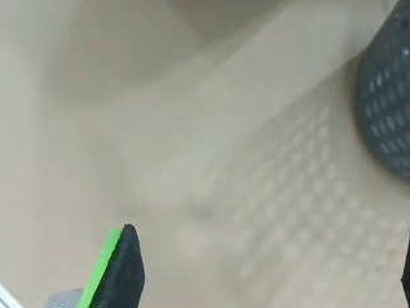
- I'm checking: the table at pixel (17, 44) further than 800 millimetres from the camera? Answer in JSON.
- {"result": false}
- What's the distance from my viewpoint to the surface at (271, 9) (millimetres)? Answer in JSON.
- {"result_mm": 485}
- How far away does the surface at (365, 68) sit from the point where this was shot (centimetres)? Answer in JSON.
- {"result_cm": 44}
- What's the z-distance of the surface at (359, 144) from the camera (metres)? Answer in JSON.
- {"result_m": 0.47}
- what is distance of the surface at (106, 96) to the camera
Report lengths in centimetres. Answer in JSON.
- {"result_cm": 45}
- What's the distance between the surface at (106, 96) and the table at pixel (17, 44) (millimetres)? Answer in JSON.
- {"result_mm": 113}
